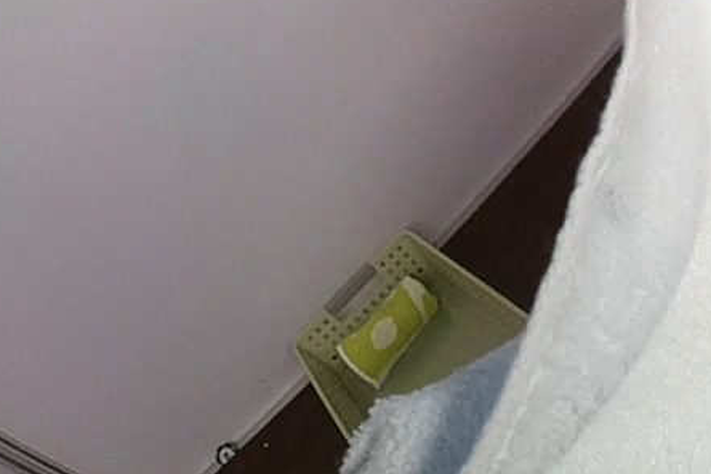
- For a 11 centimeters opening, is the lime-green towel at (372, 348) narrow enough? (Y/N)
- Y
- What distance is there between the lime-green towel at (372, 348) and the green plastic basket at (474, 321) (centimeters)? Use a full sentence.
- A string stretched from the lime-green towel at (372, 348) to the green plastic basket at (474, 321) would measure 12.5 centimeters.
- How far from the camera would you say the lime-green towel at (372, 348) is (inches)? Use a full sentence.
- From where the picture was taken, the lime-green towel at (372, 348) is about 24.7 inches away.
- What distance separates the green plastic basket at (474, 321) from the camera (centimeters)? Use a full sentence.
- The green plastic basket at (474, 321) lies at roughly 60.9 centimeters from the camera.
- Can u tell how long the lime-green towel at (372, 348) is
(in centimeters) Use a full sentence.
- The estimated length of the lime-green towel at (372, 348) is 12.9 centimeters.
